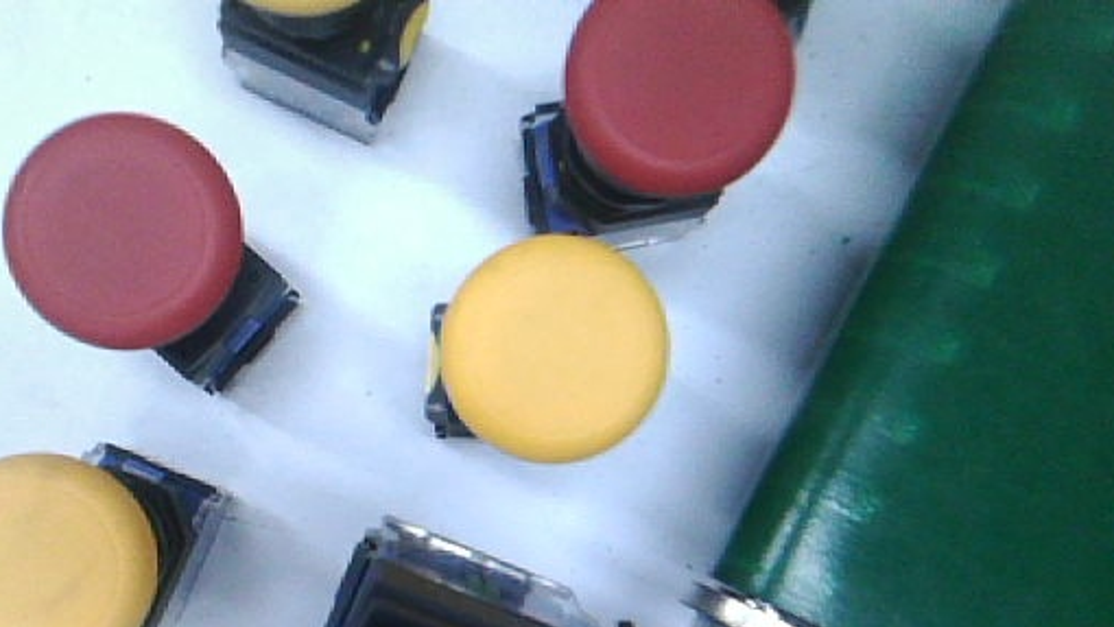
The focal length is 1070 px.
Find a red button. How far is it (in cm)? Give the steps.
Pixel: (125, 228)
Edge pixels: (5, 231), (241, 231)
Span in the image = 241 − 5 = 236 px
True span ≈ 3.7 cm
Depth = focal length × true span / span in the image = 1070 × 3.7 / 236 = 16.8 cm
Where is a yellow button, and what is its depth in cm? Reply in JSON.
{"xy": [38, 566], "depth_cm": 17.5}
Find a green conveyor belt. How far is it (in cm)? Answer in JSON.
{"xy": [944, 514], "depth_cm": 18.4}
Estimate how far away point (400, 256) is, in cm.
24.9
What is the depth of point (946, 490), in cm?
18.4
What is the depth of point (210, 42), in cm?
24.7
